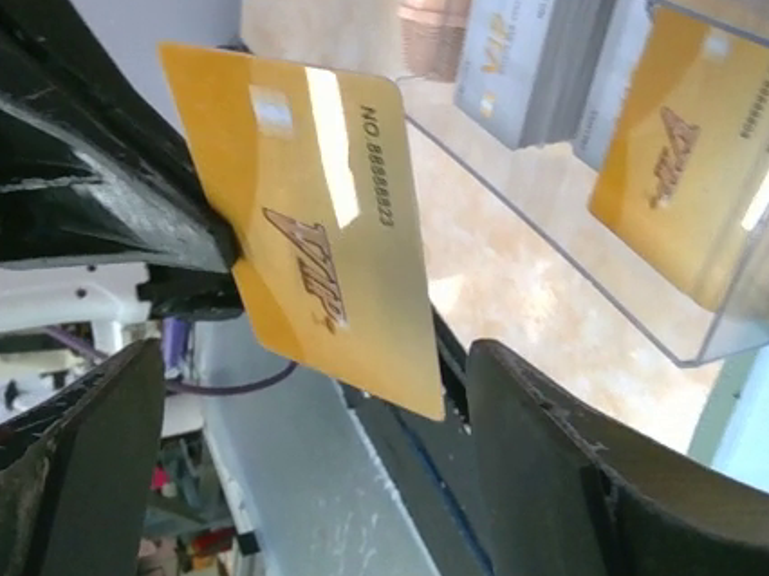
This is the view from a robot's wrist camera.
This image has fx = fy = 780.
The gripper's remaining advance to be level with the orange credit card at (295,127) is 3.0 centimeters.
